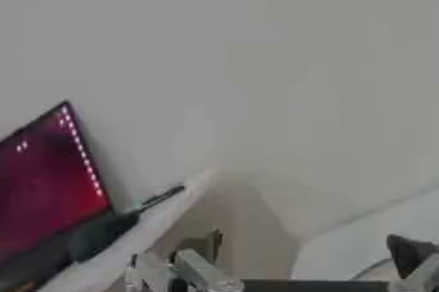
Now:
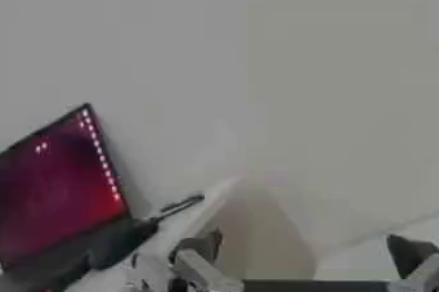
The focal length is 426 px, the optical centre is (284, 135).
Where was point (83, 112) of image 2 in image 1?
[62, 110]
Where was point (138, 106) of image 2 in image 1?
[116, 100]
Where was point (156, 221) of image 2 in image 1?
[136, 213]
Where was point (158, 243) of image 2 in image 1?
[137, 234]
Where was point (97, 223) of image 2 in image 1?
[80, 218]
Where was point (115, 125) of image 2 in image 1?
[94, 121]
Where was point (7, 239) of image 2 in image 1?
out of view
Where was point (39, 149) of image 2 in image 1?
[19, 149]
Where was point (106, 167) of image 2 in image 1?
[87, 164]
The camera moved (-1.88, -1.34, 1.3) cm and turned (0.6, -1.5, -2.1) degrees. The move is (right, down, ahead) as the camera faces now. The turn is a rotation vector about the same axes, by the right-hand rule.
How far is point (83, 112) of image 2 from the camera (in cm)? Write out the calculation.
Match in image 1: (62, 110)
Lens distortion: small
With the camera's turn undone = (62, 110) rotated by (-0.6, 1.5, 2.1) degrees = (77, 107)
Shift in x = 77 - 83 = -6 px, too small to triangulate
Depth ≈ 84.9 cm
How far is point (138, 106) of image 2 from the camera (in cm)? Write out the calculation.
Match in image 1: (116, 100)
Lens distortion: small
With the camera's turn undone = (116, 100) rotated by (-0.6, 1.5, 2.1) degrees = (130, 99)
Shift in x = 130 - 138 = -8 px, too small to triangulate
Depth ≈ 82.1 cm
